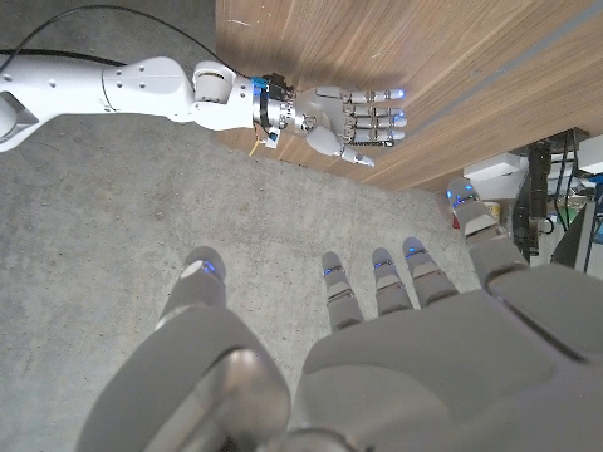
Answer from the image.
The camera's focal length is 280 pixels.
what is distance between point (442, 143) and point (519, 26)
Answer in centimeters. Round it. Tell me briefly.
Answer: The Euclidean distance from point (442, 143) to point (519, 26) measures 35 centimeters.
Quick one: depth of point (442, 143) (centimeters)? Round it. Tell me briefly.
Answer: Looking through the camera, point (442, 143) is about 73 centimeters away.
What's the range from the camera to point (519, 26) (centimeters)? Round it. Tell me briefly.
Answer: The z-distance from the camera to point (519, 26) is 39 centimeters.
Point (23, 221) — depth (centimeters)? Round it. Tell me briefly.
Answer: In camera coordinates, point (23, 221) has a depth of 83 centimeters.
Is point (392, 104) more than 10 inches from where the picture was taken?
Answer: yes
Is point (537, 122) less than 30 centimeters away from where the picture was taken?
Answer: no
